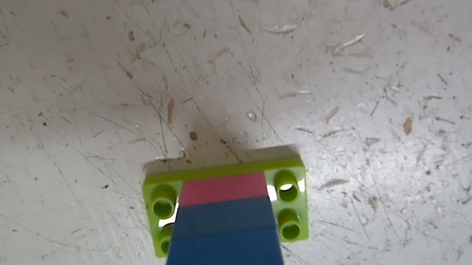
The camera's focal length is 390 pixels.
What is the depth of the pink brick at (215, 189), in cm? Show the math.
Actual size ≈ 3.1 cm
Edge pixels: (180, 194), (266, 183)
Apparent size = sqrt((266 - 180)^2 + (194 - 183)^2) = 87 px
Distance = focal length * actual size / apparent size = 390 * 3.1 / 87 = 13.9 cm
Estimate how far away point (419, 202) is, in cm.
16.7
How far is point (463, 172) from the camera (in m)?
0.163
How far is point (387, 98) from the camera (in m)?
0.152
